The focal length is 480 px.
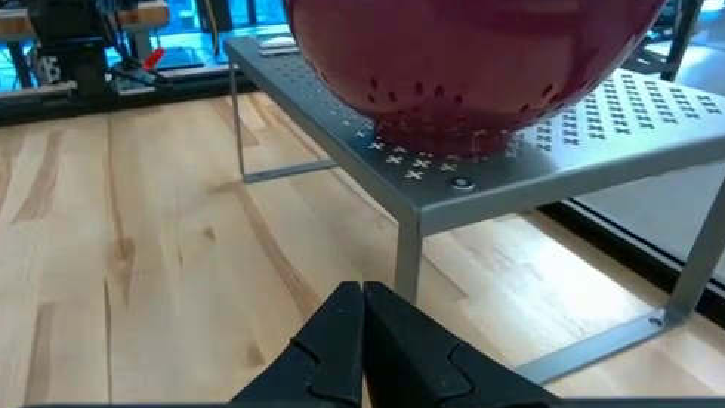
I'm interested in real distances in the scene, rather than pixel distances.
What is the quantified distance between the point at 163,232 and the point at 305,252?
0.407 ft

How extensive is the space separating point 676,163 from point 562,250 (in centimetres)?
17.0

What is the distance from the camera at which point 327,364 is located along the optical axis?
0.067 m

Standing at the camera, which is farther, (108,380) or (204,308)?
(204,308)

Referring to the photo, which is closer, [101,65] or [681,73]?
[101,65]

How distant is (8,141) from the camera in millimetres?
559

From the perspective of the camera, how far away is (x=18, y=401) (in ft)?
0.797

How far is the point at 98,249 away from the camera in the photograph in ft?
1.209

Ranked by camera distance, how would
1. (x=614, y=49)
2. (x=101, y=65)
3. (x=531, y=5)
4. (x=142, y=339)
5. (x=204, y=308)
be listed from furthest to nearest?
(x=101, y=65), (x=204, y=308), (x=142, y=339), (x=614, y=49), (x=531, y=5)

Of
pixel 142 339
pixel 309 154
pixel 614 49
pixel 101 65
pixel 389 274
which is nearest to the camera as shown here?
pixel 614 49

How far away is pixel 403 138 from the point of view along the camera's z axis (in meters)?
0.208

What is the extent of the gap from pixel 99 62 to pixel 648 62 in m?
3.689

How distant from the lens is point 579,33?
152 mm

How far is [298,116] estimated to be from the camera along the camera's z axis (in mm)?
266

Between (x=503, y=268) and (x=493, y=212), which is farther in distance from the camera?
(x=503, y=268)

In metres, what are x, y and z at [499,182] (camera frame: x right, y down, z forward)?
(0.051, -0.008, 0.185)

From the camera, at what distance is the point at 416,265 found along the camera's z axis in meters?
0.180

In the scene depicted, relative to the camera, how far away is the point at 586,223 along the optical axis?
40.8 centimetres

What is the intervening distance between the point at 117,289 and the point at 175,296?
0.044m

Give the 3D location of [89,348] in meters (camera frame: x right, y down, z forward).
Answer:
(-0.167, 0.088, 0.279)

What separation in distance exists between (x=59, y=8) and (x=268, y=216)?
1.082 ft

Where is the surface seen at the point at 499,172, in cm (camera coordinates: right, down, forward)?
(5.3, -1.2, 19.2)

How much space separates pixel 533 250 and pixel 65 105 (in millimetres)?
611
